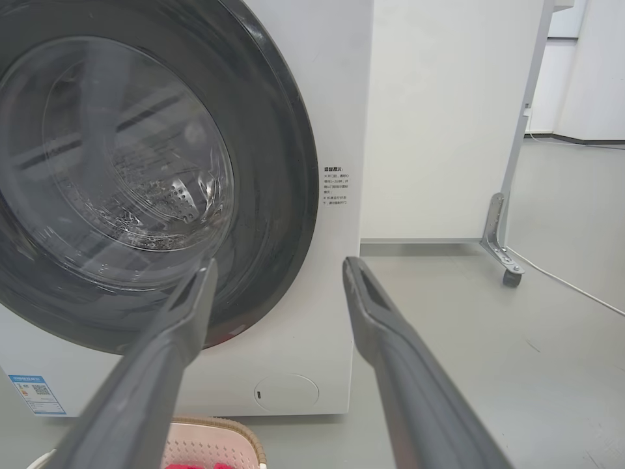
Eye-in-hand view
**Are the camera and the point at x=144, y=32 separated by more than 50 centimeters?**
No

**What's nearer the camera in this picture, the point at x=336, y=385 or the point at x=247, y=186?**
The point at x=247, y=186

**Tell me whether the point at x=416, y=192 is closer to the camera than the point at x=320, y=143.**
No

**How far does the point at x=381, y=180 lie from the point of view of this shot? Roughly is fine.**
107 centimeters

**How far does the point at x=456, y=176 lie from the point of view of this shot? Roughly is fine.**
108 centimeters

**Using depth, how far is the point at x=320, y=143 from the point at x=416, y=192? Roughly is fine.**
78 centimeters

